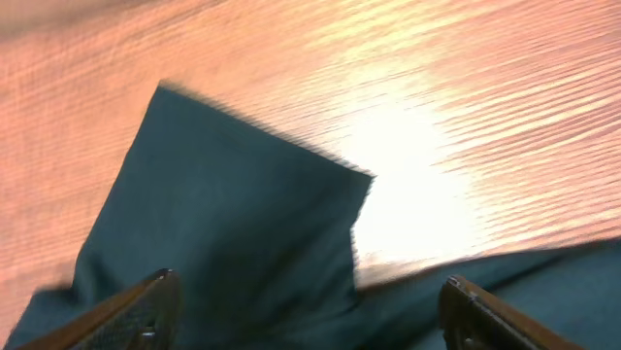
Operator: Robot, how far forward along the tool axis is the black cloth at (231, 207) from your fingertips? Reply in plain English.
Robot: Measured along the approach axis, the fingertips are short of the black cloth at (231, 207) by 10.0 cm.
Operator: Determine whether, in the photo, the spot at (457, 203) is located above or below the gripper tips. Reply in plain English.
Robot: In the photo, the spot at (457, 203) is above the gripper tips.
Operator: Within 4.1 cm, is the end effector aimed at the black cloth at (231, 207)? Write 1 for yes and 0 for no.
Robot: 0
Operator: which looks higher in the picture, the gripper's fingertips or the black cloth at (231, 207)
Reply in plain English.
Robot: In the picture, the black cloth at (231, 207) appears higher than the gripper's fingertips.
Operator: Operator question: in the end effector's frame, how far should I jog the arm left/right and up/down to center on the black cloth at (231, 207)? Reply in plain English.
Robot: The alignment correction needed for the black cloth at (231, 207) in gripper coordinates is 5.0 cm left and 3.4 cm down.
